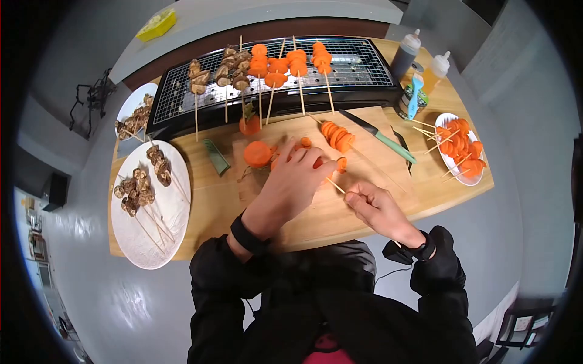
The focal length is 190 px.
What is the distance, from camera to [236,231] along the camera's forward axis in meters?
0.24

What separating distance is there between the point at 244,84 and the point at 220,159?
0.16 metres

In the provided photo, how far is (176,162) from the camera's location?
344 millimetres

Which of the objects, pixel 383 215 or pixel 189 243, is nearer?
pixel 383 215

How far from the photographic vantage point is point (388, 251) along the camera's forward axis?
287mm

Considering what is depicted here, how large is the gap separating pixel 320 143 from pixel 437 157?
301mm

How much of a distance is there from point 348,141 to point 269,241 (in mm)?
219

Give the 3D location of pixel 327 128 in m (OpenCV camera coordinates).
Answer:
(0.049, -0.096, 0.338)

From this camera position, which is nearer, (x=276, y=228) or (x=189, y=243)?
(x=276, y=228)

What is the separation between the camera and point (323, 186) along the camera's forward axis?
33.5cm

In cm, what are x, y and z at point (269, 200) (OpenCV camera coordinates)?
(-4.1, 2.6, 23.7)

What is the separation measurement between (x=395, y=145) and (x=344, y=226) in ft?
0.64

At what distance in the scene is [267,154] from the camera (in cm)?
32.8

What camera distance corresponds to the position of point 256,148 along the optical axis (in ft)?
1.05

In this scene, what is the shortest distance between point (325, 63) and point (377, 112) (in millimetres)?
157

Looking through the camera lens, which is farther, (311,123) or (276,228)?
(311,123)

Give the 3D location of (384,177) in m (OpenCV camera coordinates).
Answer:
(0.164, -0.005, 0.340)

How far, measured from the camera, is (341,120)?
370 mm

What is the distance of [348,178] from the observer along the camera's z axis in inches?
13.25

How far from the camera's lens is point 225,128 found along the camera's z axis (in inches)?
15.34

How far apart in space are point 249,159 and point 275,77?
0.550 feet
